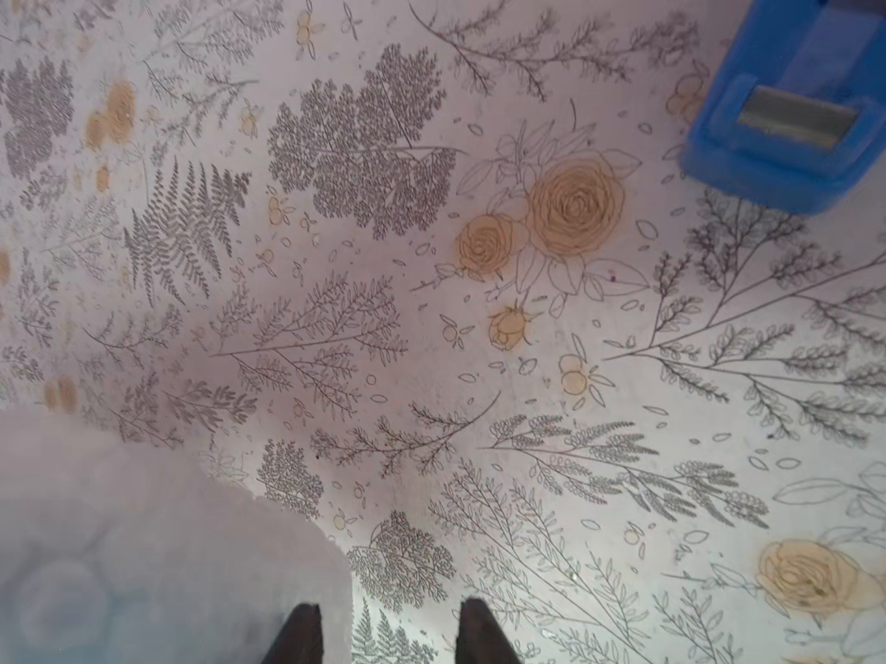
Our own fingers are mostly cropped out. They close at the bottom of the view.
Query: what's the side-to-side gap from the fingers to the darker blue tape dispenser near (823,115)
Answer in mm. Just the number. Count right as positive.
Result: 118
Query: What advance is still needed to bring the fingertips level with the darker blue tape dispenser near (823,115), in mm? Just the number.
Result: 74
